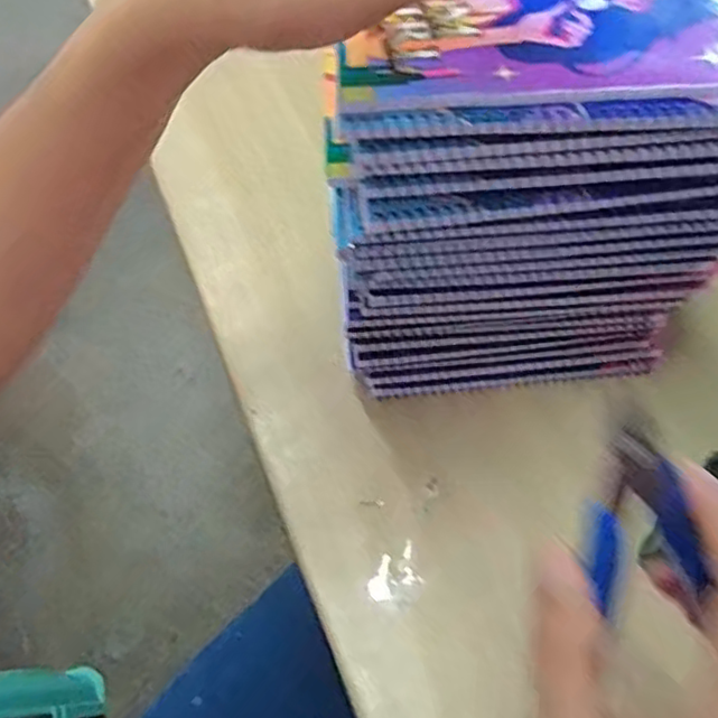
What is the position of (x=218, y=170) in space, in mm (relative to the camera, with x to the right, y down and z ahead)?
(-117, -159, 563)

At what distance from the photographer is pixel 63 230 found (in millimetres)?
243

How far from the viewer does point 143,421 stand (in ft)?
4.933

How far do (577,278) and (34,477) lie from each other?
1.349m

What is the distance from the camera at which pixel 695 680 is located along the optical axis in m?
0.185

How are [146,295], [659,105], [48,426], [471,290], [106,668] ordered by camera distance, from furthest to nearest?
[146,295], [48,426], [106,668], [471,290], [659,105]

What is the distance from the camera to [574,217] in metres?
0.318

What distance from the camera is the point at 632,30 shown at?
295 millimetres

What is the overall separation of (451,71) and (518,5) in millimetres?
62

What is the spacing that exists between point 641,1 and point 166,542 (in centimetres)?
127.1

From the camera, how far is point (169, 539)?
1.354 meters

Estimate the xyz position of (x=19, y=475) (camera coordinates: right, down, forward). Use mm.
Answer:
(-689, 232, 1427)

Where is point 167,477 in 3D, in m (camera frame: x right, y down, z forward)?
(-0.391, 0.238, 1.431)

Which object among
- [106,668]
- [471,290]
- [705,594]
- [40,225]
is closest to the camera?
[705,594]

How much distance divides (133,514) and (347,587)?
1.082m

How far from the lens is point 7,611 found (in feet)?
4.214

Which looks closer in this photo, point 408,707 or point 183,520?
point 408,707

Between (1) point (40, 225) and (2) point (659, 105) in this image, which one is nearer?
(1) point (40, 225)

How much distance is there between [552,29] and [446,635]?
32.0 cm

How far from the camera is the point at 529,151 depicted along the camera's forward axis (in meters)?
0.291

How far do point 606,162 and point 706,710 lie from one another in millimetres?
215

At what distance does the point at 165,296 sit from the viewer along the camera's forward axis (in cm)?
173.1

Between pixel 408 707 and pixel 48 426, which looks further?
pixel 48 426
